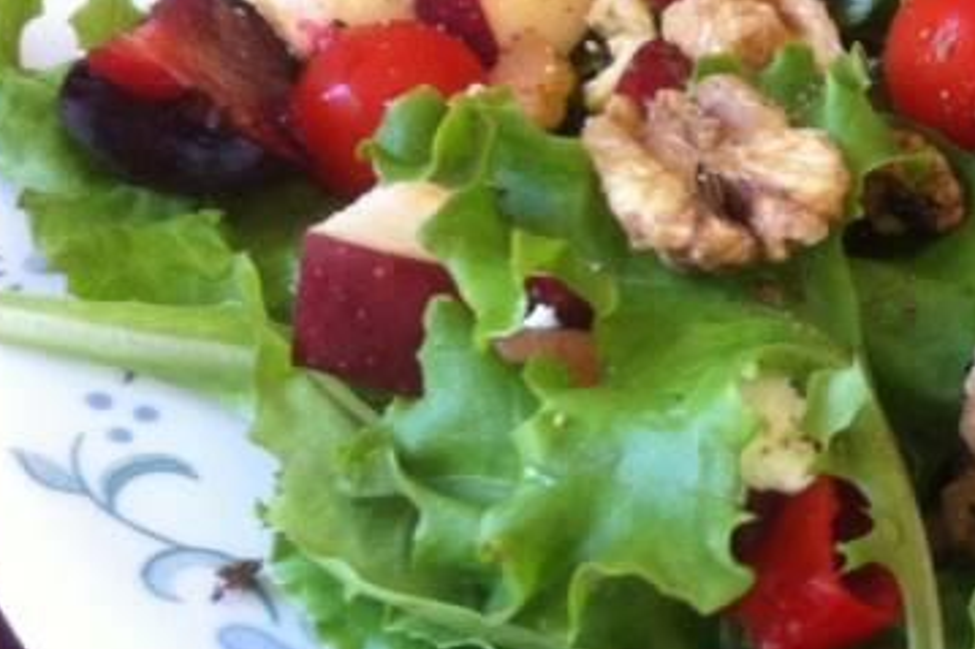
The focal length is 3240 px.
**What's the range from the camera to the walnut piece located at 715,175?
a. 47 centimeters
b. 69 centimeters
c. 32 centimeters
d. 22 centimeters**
c

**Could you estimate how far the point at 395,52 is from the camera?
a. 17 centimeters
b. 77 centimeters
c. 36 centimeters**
c

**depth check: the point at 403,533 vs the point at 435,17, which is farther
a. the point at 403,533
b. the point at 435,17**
b

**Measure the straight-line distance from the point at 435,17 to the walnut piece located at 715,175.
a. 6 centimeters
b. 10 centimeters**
a

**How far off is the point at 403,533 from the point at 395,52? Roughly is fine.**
7 centimeters

